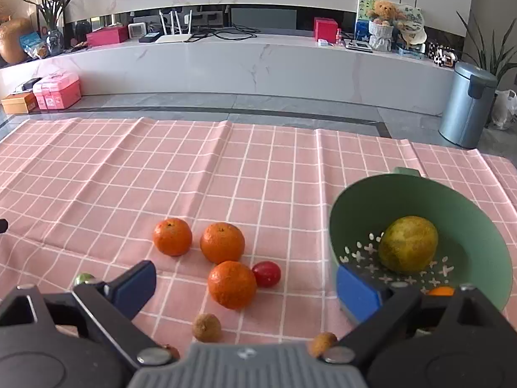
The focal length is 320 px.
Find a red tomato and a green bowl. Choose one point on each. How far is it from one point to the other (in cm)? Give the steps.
Red tomato: at (266, 273), depth ≈ 29.5 cm
Green bowl: at (474, 227), depth ≈ 27.4 cm
Offset in the image plane ≈ 23.0 cm
Depth offset = 29.5 − 27.4 = 2.1 cm
Distance = √(offset in the image plane² + depth offset²) = √(23.0² + 2.1²) = 23.1 cm
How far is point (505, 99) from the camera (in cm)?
139.8
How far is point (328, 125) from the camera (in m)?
1.426
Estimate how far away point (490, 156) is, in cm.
50.5
